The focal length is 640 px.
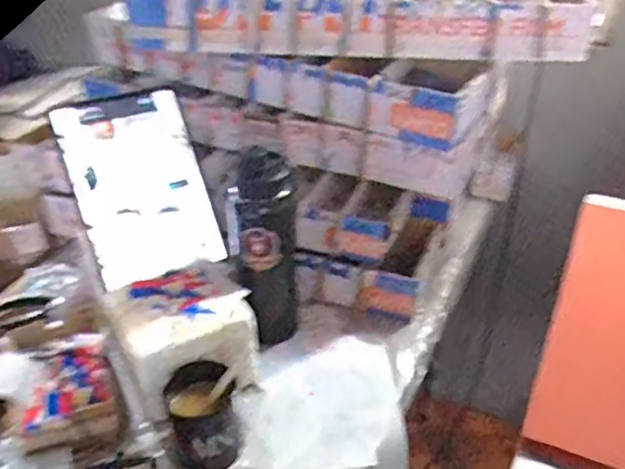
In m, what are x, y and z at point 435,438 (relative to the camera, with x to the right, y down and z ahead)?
(0.344, 0.571, 1.784)

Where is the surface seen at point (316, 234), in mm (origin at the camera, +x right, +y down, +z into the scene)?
(6, 1, 906)

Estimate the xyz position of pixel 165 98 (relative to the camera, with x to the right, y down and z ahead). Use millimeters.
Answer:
(-199, -183, 883)

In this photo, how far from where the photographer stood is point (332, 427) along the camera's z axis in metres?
0.769

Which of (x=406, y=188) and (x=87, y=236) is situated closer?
(x=87, y=236)

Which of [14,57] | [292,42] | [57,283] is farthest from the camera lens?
[14,57]

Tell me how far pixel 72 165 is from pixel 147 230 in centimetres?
12.2

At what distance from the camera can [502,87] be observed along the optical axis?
1.100 metres

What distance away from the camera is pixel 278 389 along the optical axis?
0.822 meters

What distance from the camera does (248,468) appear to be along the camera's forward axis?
739 millimetres

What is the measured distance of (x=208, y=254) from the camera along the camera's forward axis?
88.2cm

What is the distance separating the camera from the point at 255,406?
0.804 metres

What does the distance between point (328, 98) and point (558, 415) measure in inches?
30.23

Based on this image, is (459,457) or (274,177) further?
(459,457)

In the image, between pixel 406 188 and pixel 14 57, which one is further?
pixel 14 57

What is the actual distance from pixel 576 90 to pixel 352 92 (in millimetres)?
533

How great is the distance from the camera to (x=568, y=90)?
118.1 centimetres

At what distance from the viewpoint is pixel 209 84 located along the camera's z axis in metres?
1.002

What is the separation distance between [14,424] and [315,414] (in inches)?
13.45

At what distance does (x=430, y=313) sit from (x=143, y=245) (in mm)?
425

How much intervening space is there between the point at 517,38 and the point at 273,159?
0.378 metres

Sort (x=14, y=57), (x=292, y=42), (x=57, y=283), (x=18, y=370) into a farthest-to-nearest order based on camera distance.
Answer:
(x=14, y=57)
(x=57, y=283)
(x=292, y=42)
(x=18, y=370)

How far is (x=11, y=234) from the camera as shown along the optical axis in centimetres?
110.3
